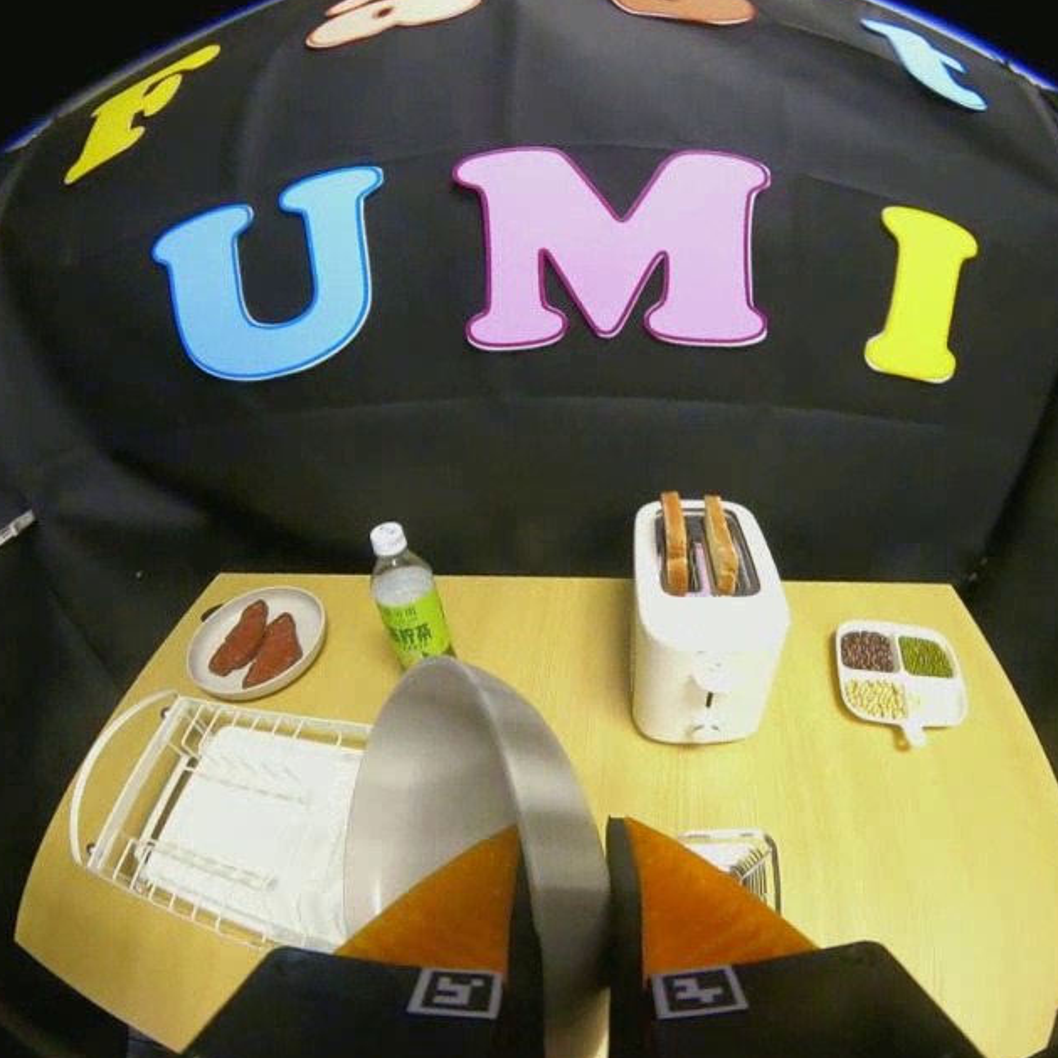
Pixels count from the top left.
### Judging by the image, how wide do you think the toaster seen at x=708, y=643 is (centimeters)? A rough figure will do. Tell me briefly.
It measures about 12 cm.

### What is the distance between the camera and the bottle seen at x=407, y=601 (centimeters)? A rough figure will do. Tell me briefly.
About 45 cm.

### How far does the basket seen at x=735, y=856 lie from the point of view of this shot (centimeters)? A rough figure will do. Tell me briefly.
The depth is 34 cm.

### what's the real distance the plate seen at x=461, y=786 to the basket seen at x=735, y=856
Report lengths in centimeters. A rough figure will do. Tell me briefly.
Close to 23 cm.

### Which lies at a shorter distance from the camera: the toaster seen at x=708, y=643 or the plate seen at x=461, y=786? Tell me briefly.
I'd say the plate.

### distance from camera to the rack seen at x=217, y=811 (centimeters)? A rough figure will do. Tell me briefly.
Approximately 40 cm.

